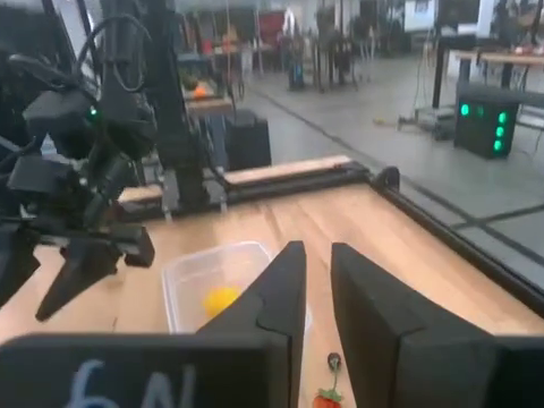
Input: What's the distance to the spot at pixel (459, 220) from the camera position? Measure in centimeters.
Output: roughly 221 centimeters
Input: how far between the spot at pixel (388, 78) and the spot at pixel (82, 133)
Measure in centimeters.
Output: roughly 481 centimeters
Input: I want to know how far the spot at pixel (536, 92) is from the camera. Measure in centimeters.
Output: roughly 280 centimeters
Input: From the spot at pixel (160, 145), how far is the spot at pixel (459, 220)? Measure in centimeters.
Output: roughly 206 centimeters
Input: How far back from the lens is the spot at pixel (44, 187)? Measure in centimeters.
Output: roughly 35 centimeters
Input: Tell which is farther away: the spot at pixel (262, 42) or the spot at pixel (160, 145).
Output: the spot at pixel (262, 42)
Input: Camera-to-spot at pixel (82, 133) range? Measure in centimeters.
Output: roughly 38 centimeters
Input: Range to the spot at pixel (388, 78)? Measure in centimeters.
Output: roughly 462 centimeters
